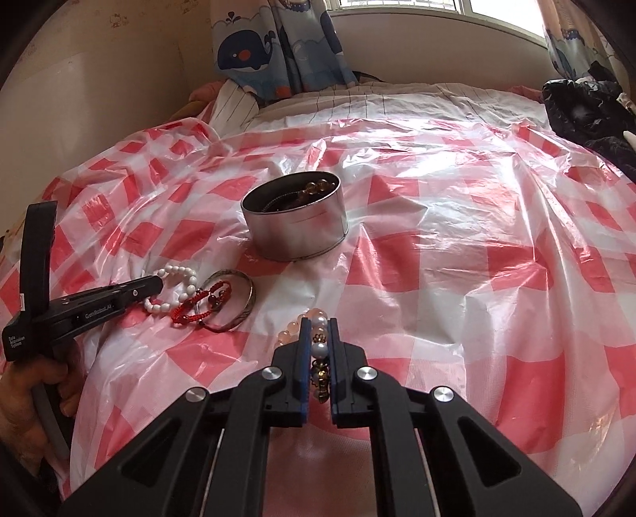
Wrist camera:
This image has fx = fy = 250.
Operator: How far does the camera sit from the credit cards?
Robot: I don't see any credit cards in this image.
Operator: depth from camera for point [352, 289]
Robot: 17.5 cm
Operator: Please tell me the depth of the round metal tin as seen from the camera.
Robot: 19.9 cm
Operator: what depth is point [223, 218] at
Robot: 26.2 cm
